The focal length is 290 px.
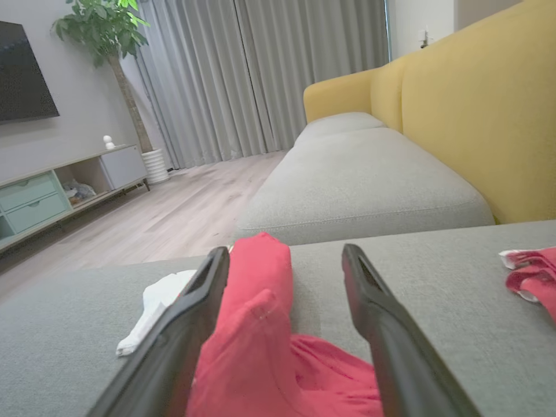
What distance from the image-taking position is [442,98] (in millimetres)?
864

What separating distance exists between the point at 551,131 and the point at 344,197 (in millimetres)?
356

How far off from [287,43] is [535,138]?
129.72 inches

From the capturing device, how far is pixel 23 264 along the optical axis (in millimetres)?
1741

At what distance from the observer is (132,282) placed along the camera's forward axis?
0.42 metres

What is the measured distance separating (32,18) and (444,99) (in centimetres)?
323.4

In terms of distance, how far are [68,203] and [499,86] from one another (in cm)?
252.4

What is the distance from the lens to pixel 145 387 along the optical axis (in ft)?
0.19

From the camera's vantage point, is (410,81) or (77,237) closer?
(410,81)

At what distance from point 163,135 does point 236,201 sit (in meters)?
2.40

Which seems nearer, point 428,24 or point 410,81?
point 410,81

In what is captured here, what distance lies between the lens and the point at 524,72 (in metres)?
0.48

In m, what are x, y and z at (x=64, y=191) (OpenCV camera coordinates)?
(-1.718, -0.132, 2.303)

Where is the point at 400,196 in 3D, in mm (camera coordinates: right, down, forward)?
(253, -25, 588)

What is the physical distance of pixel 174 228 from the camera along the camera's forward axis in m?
1.75

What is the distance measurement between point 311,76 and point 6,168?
2.93 metres

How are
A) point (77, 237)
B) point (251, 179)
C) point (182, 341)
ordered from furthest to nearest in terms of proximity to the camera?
point (251, 179) > point (77, 237) > point (182, 341)

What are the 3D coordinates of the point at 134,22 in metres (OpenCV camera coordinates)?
(-1.426, -1.844, 2.936)

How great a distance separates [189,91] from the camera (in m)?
3.63

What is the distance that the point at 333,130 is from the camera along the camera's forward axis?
1.73m

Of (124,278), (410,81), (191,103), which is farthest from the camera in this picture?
(191,103)

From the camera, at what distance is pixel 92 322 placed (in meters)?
0.34
